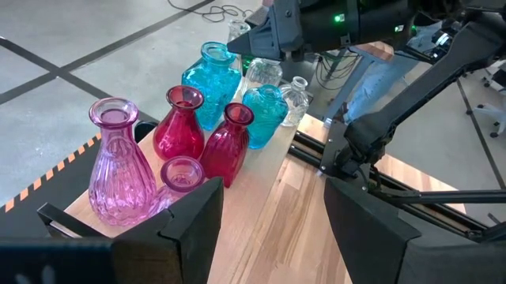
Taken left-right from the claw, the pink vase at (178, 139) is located 10.6 cm left.
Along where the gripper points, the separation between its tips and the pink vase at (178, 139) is 20.6 cm.
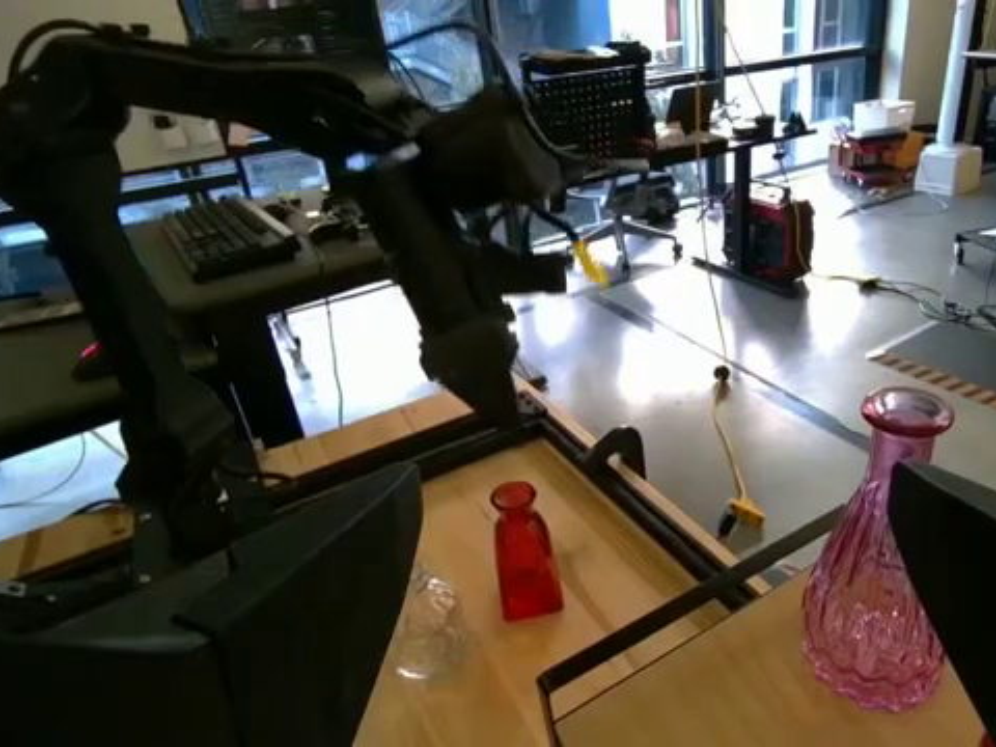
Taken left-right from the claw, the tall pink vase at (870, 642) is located 11.1 cm right.
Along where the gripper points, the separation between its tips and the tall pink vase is 14.1 cm.
